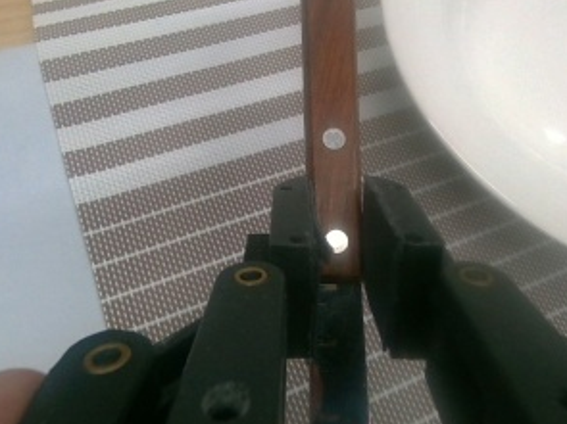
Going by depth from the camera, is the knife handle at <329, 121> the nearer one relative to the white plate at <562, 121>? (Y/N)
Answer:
Y
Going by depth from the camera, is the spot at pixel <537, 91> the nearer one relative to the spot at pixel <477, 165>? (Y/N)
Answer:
N
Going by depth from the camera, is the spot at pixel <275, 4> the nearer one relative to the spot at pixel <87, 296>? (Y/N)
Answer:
N
